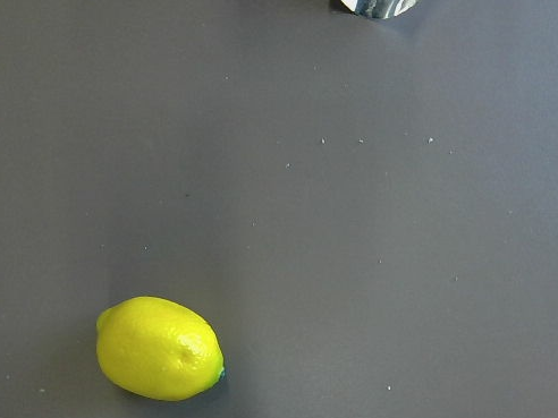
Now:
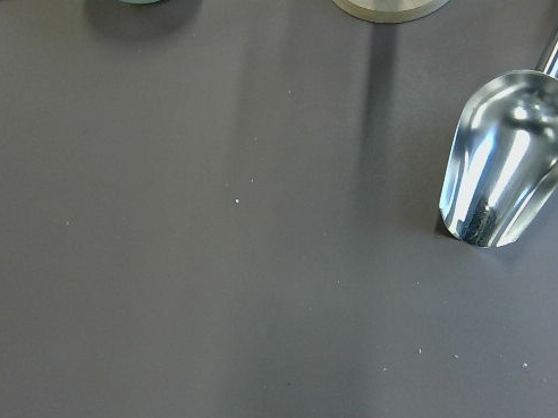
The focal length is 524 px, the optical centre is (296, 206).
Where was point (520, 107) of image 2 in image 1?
out of view
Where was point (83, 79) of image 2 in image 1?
out of view
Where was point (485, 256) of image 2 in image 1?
[384, 29]
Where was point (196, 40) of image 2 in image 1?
out of view
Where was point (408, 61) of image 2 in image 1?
out of view
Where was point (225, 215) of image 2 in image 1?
[80, 15]
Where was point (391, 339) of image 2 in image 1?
[292, 132]
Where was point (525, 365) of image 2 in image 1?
[431, 140]
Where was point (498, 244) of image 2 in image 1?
[396, 13]
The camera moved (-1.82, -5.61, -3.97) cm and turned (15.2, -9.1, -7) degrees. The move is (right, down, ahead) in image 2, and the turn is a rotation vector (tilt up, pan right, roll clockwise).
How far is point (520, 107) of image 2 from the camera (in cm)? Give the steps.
Match in image 1: out of view, so can't triangulate
Depth by eye ≈ 43.8 cm
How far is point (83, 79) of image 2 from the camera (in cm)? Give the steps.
Match in image 1: out of view, so can't triangulate
Depth by eye ≈ 54.4 cm
